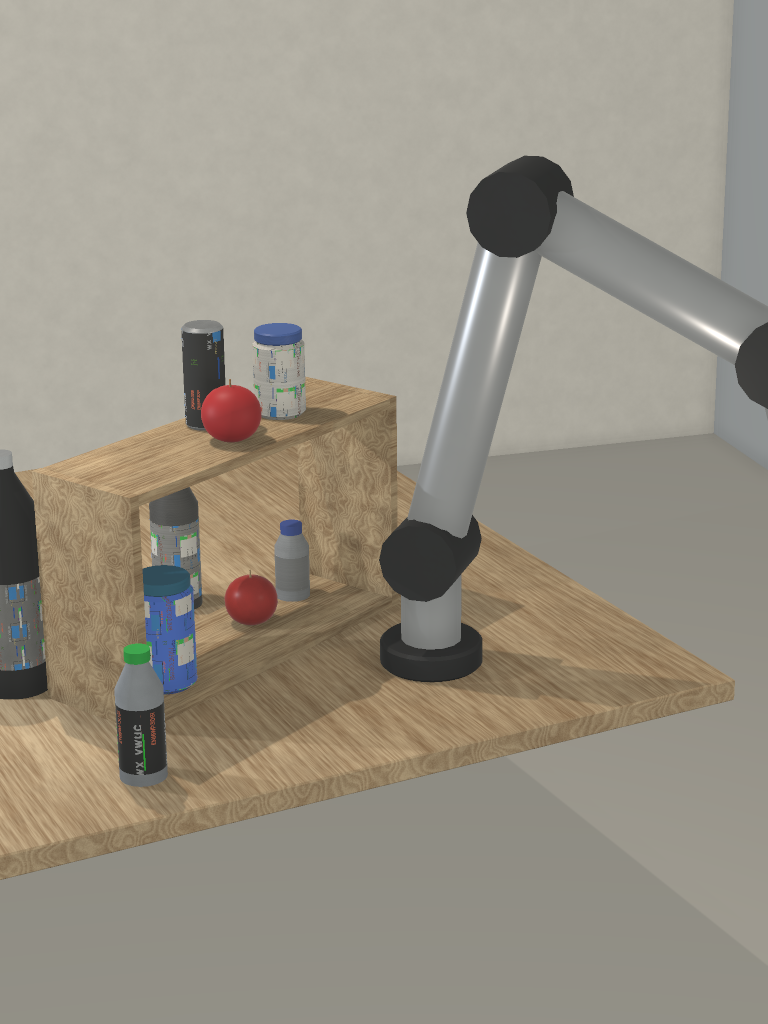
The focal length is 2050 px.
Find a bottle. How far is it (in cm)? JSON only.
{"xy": [140, 720], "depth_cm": 232.0}
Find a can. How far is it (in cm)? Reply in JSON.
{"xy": [201, 366], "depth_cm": 258.4}
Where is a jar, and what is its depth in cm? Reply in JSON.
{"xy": [170, 626], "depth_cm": 251.4}
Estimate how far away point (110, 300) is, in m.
5.787
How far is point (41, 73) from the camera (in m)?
5.529
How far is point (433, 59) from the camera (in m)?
5.822
